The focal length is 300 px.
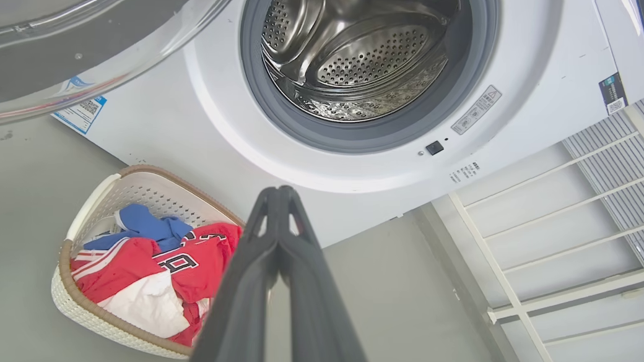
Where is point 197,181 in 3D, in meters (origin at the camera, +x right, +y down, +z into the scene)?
(-0.245, 0.002, 0.575)

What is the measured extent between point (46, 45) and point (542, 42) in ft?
1.776

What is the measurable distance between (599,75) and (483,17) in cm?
18.3

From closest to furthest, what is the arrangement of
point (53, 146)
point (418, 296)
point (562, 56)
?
point (562, 56)
point (53, 146)
point (418, 296)

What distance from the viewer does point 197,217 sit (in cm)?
54.6

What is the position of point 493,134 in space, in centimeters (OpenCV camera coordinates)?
(26.2, -7.2, 49.0)

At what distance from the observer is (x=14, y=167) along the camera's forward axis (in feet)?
1.400

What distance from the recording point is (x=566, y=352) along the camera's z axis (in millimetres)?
1726

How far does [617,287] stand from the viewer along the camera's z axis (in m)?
1.598

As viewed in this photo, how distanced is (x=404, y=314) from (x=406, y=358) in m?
0.162

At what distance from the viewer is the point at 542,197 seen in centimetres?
178.0

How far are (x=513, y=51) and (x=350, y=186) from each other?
1.044ft

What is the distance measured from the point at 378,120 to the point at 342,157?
0.088 meters

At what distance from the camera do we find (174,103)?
459 mm

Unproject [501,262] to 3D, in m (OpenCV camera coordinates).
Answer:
(1.061, 0.487, 1.910)

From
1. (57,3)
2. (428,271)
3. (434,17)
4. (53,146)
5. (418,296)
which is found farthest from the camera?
(428,271)

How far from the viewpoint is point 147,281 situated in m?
0.404

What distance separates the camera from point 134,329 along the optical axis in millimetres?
344

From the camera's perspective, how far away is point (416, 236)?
1679 millimetres

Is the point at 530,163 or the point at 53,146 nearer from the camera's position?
the point at 53,146

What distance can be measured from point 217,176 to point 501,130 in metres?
0.481

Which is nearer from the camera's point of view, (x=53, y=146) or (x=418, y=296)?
(x=53, y=146)

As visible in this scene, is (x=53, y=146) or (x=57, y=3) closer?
(x=57, y=3)
